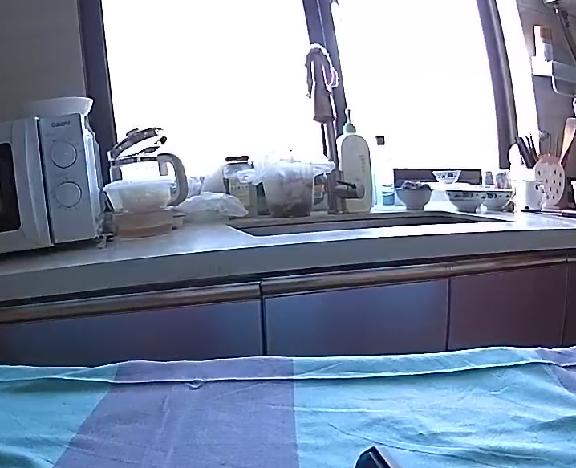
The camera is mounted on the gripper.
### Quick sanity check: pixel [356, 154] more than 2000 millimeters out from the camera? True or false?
false

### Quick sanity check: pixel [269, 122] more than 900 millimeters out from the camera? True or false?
true

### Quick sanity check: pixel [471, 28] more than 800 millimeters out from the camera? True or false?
true

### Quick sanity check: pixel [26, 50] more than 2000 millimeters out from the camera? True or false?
false

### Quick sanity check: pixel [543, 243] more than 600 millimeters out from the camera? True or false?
true

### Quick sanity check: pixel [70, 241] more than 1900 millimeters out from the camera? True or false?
false

